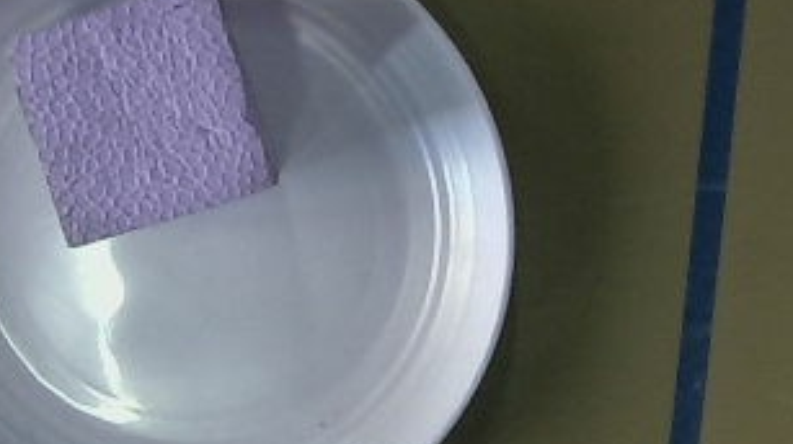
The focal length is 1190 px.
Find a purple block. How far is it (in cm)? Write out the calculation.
Position in the image: (133, 86)
Endpoints: (105, 7), (174, 216)
Apparent span = sqrt((174 - 105)^2 + (216 - 7)^2) = 220 px
Actual span: about 6.1 cm
Distance = focal length * actual span / apparent span = 1190 * 6.1 / 220 = 33.0 cm
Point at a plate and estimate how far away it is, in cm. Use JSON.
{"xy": [200, 385], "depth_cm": 38.8}
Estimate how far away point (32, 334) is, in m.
0.385
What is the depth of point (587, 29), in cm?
37.2
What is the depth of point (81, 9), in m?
0.361
